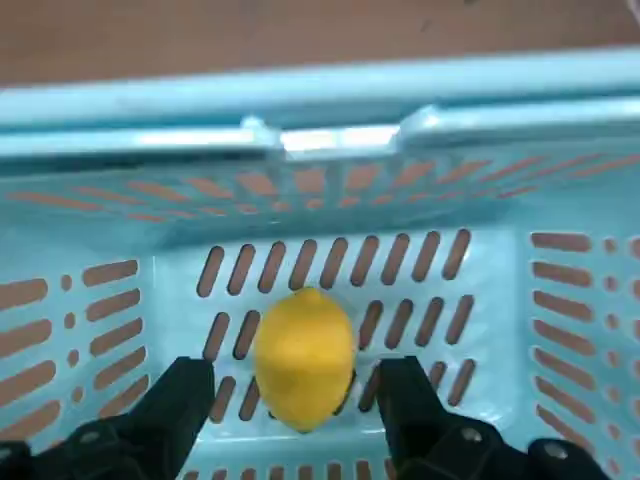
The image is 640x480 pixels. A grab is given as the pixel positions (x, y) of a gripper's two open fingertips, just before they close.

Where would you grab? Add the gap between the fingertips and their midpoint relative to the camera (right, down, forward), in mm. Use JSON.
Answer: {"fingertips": [[240, 342], [369, 359]], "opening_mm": 85, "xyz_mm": [-12, 70, 252]}

